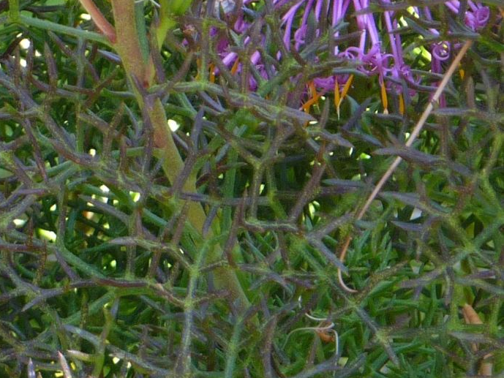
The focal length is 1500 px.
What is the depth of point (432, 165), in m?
0.29
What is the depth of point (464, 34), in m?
0.28
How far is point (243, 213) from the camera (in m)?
0.28
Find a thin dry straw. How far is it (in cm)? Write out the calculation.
Pixel: (399, 158)
Opposite edges: (337, 278), (469, 39)
Size in pixels = sqrt((469 - 337)^2 + (278 - 39)^2) = 273 px
Physical size ≈ 5.3 cm
Depth = focal length * physical size / size in pixels = 1500 * 5.3 / 273 = 29.1 cm
